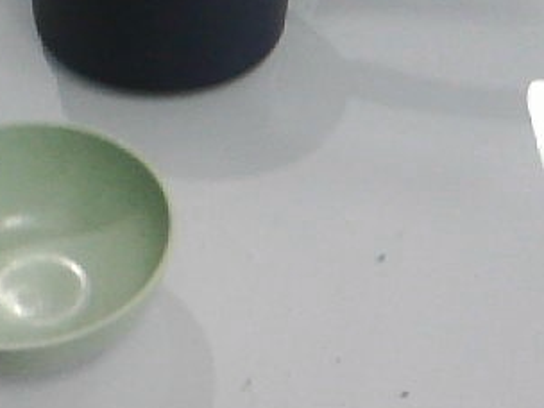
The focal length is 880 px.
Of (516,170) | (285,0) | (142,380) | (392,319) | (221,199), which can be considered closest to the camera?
(142,380)

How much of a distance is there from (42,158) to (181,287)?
97 millimetres

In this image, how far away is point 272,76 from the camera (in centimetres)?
55.5

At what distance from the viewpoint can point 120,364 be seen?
0.401 m

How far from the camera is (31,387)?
1.271ft

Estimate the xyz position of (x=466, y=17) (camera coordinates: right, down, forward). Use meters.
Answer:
(0.126, -0.122, 0.613)

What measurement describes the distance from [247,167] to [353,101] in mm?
87

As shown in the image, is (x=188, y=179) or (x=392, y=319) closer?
(x=392, y=319)

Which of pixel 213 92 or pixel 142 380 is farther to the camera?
pixel 213 92

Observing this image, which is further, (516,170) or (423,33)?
(423,33)

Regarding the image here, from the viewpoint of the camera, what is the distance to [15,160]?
1.448 feet

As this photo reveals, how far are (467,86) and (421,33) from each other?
0.057m

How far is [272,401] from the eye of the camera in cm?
39.6

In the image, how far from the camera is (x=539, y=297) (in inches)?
17.86

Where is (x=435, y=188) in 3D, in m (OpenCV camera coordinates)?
(0.089, -0.008, 0.500)

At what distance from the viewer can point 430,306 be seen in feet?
1.452

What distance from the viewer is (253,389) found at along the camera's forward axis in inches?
15.71

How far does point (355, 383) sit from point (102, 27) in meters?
0.242

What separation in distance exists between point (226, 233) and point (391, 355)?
106 millimetres

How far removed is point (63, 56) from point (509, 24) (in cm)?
29.1

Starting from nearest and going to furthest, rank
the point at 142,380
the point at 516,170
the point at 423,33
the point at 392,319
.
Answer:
the point at 142,380 → the point at 392,319 → the point at 516,170 → the point at 423,33

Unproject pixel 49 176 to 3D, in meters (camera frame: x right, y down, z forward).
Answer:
(-0.115, -0.015, 0.446)

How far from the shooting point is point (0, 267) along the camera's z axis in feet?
1.423
